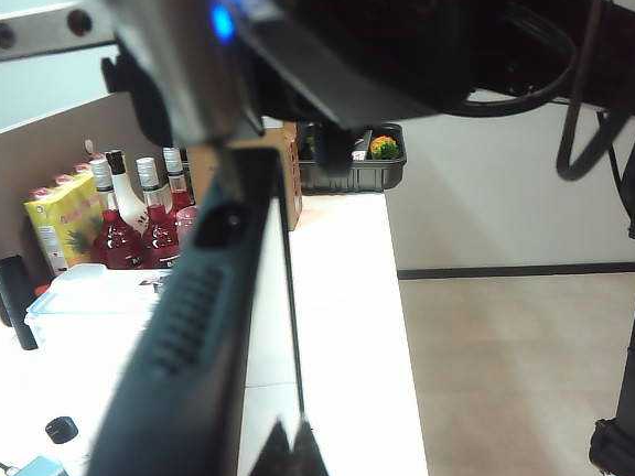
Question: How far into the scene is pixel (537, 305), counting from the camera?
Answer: 234.3 centimetres

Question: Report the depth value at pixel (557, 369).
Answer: 192.0 centimetres

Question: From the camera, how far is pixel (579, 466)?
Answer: 151.1 centimetres

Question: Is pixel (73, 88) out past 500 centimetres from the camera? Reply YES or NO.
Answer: NO

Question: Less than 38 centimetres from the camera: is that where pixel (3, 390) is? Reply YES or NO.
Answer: NO

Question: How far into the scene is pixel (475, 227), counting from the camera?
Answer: 252.8 centimetres

